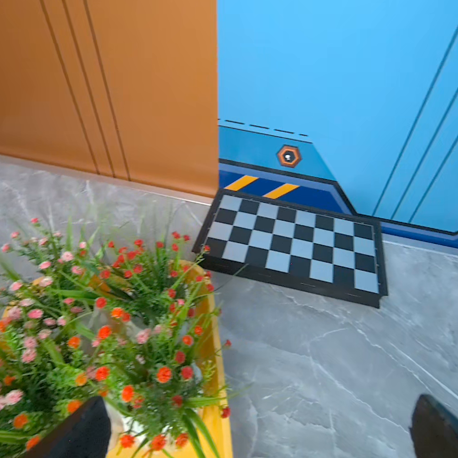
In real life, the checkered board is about 312 millimetres long.
